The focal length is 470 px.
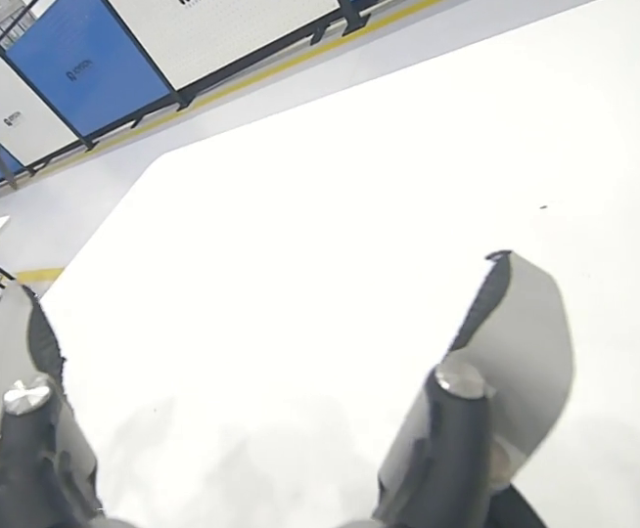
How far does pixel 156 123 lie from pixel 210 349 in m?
3.06

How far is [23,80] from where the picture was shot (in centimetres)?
308.5

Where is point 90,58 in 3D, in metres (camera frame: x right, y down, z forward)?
(-1.566, -1.427, 2.830)

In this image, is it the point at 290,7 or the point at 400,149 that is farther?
the point at 290,7

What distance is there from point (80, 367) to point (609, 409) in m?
0.38

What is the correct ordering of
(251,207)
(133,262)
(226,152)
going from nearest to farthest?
(251,207) → (133,262) → (226,152)

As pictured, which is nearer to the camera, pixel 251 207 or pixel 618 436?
pixel 618 436

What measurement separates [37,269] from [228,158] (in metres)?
2.50

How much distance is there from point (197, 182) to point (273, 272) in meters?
0.24

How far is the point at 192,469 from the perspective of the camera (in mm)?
254

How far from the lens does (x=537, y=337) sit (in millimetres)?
92

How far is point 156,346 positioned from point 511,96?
0.33m

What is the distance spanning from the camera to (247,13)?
2388 mm

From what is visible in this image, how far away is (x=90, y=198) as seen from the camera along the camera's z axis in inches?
107.26

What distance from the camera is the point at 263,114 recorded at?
2.16m

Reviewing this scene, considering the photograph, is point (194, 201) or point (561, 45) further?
point (194, 201)

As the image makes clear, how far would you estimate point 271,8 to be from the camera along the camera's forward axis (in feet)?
7.69

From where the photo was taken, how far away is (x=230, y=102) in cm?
249.1

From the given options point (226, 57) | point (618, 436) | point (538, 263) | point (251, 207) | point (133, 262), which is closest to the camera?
point (618, 436)

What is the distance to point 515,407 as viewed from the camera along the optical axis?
0.09 m

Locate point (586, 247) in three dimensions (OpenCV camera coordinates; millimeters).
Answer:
(130, -8, 243)

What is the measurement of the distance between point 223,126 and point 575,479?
238.1 centimetres

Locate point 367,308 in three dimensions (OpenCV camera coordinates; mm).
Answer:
(28, 27, 280)
